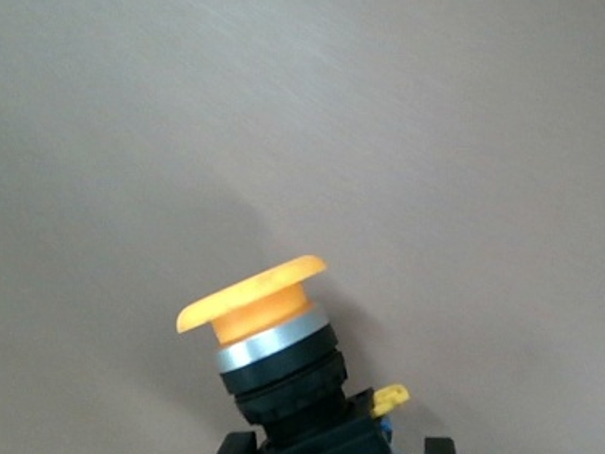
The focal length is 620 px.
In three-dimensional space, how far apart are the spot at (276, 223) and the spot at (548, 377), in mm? 102 mm.
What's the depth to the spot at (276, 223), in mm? 205 mm.
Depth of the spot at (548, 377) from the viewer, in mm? 192 mm.
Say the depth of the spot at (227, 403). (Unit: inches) 8 in.
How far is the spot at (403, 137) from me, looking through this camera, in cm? 20 cm.
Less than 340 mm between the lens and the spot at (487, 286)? Yes.
